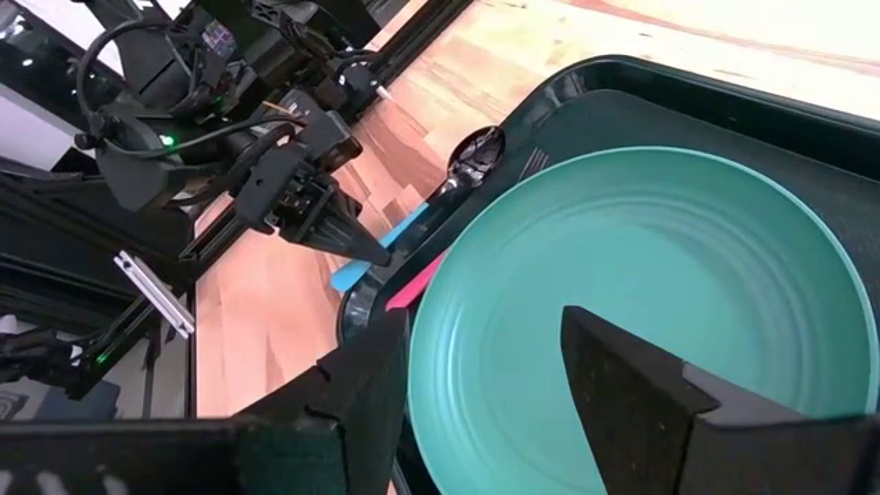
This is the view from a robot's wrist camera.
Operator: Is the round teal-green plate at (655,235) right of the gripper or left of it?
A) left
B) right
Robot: B)
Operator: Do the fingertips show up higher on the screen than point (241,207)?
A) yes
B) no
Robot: B)
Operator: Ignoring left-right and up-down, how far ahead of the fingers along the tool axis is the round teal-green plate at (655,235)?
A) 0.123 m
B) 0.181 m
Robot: B)
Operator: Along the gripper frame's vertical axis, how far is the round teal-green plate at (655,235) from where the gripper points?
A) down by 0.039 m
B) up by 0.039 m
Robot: A)
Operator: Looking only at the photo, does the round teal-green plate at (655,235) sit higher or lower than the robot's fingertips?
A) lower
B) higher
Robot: B)
